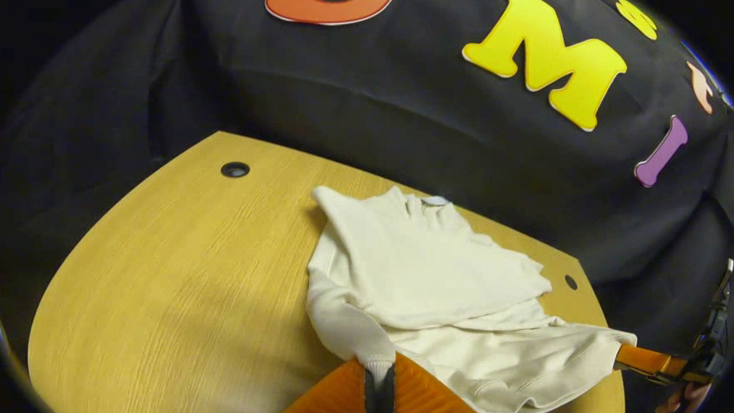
Of the cream-white long-sleeved knit garment located at column 436, row 292 and the pale wooden table located at column 187, row 307, which is a longer way from the camera? -> The more distant is the cream-white long-sleeved knit garment.
What distance separates the surface at column 470, row 99 from the camera? -> It's 47.4 cm away.
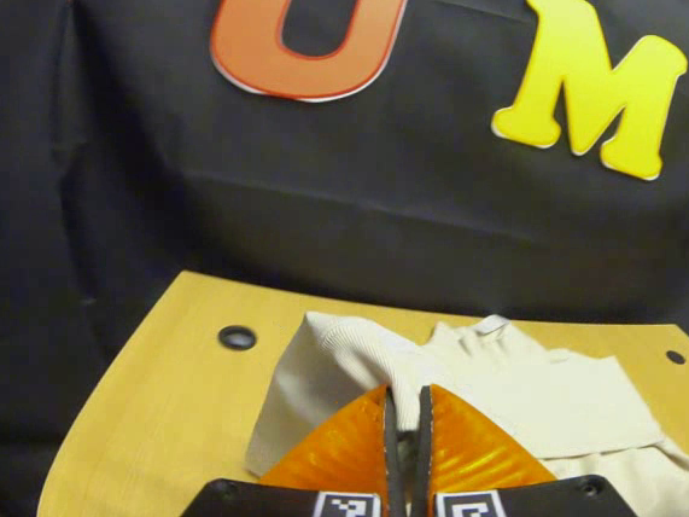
Of the wooden table located at column 162, row 413 and the white long-sleeved garment located at column 560, row 401, which is a longer way from the camera? -> The more distant is the white long-sleeved garment.
What distance separates the surface at column 647, row 230 from the camera? -> It's 55.4 cm away.
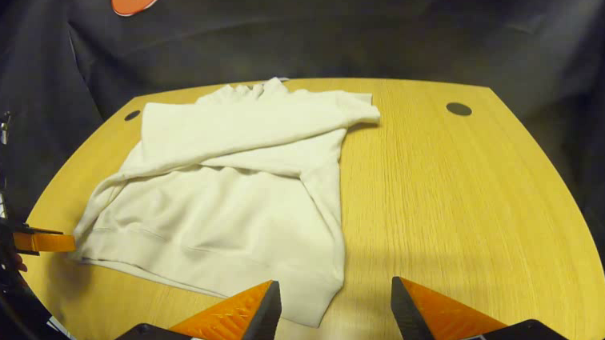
Of the black cloth wall located at column 344, row 26 and the surface at column 222, row 191, which is a longer way from the camera? -> The more distant is the black cloth wall located at column 344, row 26.
What distance separates the surface at column 185, row 178 from the camera? -> It's 37.4 cm away.
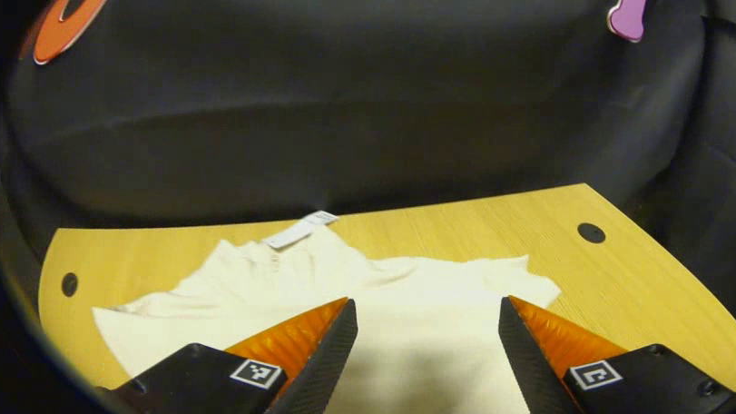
Of the surface at column 399, row 391 and the wooden counter located at column 629, row 281, which is a longer way from the camera? -> The more distant is the wooden counter located at column 629, row 281.
What distance separates the garment located at column 402, row 327 from the camera? -> It's 25.5 cm away.
